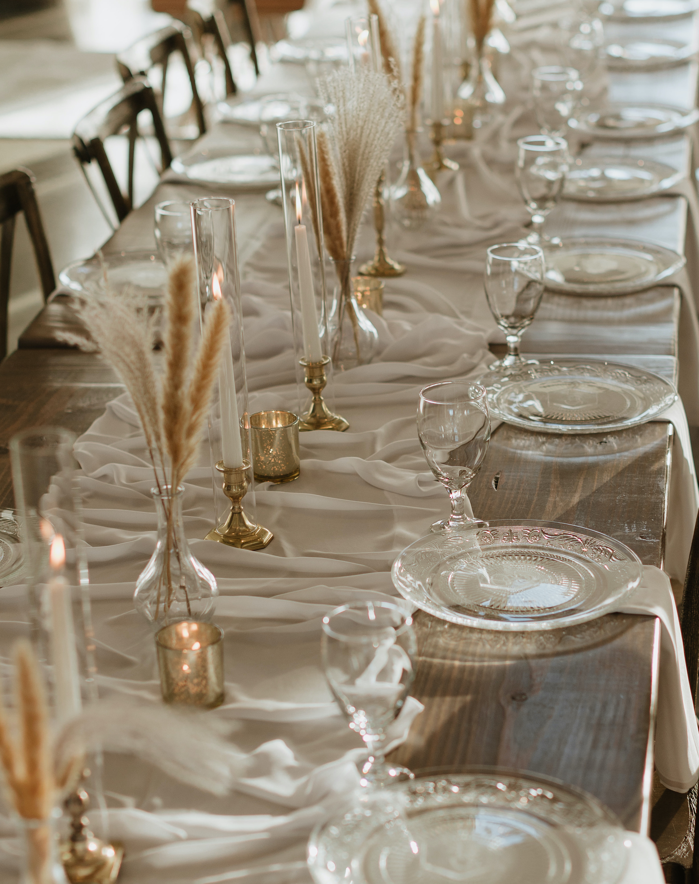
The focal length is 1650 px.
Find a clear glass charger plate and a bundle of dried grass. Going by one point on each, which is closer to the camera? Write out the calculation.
Clear glass charger plate: pixel (517, 575), depth ~ 194.3 cm
Bundle of dried grass: pixel (179, 380), depth ~ 168.9 cm
Compare the depths: 168.9 < 194.3
Closer: bundle of dried grass
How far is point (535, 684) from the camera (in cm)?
175.3
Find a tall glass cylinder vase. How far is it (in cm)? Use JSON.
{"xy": [233, 356], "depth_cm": 208.2}
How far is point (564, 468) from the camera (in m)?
2.209
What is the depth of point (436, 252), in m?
3.097
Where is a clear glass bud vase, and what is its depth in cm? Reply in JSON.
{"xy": [174, 570], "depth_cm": 185.3}
